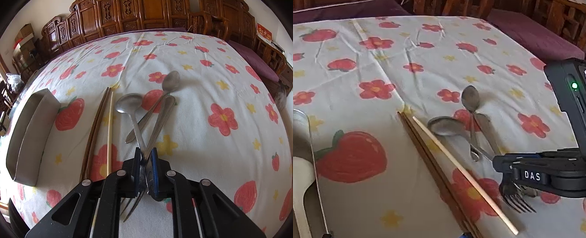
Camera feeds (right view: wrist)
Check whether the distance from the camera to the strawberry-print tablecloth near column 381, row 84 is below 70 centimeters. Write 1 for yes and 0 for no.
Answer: 1
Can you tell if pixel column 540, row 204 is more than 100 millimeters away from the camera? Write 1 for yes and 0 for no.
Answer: 1
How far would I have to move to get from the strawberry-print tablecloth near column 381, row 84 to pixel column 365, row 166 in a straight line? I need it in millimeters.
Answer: 170 millimeters.
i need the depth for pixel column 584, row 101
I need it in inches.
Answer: 7.0 inches.
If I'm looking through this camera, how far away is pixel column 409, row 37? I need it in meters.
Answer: 0.579 meters.
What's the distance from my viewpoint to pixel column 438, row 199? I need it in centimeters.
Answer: 26.2 centimeters.
